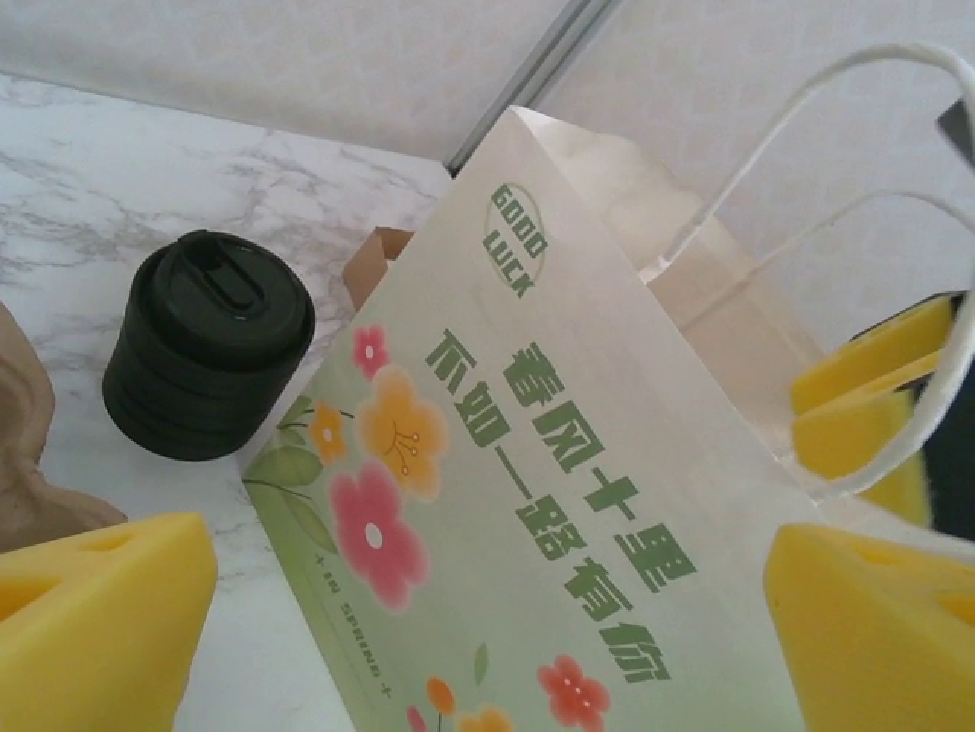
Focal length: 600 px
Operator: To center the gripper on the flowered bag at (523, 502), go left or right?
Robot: right
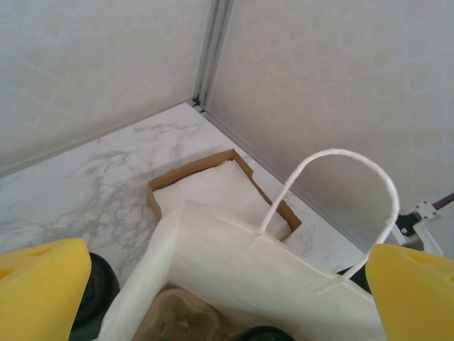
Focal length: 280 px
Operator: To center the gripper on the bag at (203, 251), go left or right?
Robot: left
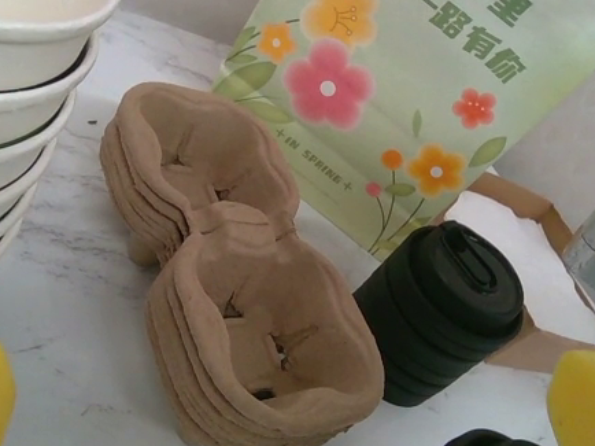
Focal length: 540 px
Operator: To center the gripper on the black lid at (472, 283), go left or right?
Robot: right
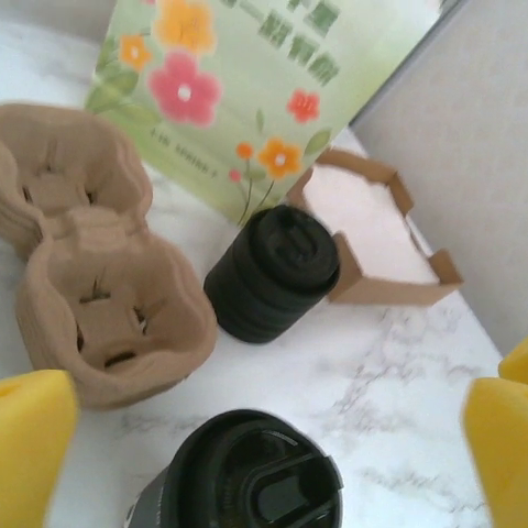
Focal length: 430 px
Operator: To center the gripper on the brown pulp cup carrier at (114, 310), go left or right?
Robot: left
